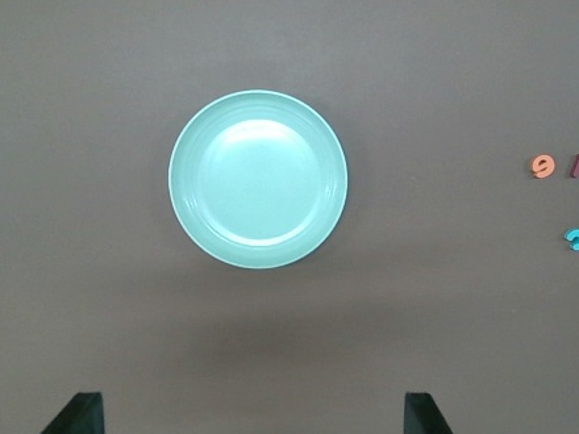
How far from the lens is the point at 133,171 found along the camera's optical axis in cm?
58.2

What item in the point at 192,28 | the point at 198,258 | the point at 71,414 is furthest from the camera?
the point at 198,258

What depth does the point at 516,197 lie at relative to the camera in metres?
0.595

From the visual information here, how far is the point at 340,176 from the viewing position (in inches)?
22.32

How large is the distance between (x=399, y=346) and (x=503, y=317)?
0.130 metres

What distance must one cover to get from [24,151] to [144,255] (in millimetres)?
180

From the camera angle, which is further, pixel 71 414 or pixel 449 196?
pixel 449 196

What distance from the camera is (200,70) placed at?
568 mm

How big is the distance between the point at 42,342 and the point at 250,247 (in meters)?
0.277

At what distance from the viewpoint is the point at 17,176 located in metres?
0.580

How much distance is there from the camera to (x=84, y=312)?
1.980ft

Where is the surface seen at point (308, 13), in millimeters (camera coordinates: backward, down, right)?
(-562, -226, 21)

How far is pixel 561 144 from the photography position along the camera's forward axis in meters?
0.587

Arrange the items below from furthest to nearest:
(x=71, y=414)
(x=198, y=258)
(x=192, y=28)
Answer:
(x=198, y=258) → (x=192, y=28) → (x=71, y=414)

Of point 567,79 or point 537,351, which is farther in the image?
point 537,351

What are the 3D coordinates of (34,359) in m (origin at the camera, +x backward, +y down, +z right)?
(-0.610, 0.172, -0.307)

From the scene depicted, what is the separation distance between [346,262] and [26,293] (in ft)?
1.245

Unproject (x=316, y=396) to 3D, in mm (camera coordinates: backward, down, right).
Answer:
(-623, 219, 33)

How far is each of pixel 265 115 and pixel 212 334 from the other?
266 mm

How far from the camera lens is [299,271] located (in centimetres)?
60.2

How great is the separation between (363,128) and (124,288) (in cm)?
33.6

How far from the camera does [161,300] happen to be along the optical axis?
23.75 inches
